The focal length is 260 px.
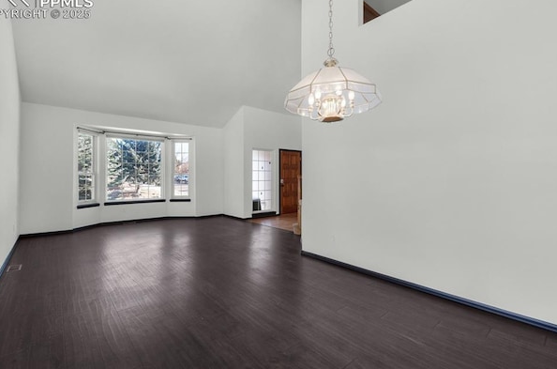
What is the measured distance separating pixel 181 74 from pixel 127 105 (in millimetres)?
1507

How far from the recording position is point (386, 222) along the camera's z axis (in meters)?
3.05

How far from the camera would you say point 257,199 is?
7609 millimetres

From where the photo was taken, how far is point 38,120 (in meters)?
5.00

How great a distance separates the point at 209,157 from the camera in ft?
24.4

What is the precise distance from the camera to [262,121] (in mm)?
7330

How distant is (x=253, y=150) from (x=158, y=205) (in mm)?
3051

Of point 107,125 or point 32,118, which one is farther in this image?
point 107,125

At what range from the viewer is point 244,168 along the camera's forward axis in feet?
22.8

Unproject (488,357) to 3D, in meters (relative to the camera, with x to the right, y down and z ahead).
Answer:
(1.42, 1.17, 1.76)

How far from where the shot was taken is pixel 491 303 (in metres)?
2.35

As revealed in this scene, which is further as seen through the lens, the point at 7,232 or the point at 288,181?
the point at 288,181

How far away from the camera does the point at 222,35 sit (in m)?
4.83

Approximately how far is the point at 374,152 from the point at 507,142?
4.00 feet

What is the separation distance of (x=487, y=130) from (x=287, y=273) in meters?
2.56

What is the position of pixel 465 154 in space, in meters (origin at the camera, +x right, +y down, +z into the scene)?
(1.78, -0.28, 2.47)

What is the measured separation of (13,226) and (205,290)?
378 cm

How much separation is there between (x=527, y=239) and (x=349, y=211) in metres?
1.70

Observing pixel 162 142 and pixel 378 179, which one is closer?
pixel 378 179

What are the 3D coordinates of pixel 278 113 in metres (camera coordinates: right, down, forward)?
(0.01, -2.14, 7.73)

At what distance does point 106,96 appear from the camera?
531 cm

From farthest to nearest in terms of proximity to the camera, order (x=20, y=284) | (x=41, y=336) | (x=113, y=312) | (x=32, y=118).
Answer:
(x=32, y=118) > (x=20, y=284) > (x=113, y=312) > (x=41, y=336)

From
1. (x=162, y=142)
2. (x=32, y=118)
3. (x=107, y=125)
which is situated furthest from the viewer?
(x=162, y=142)
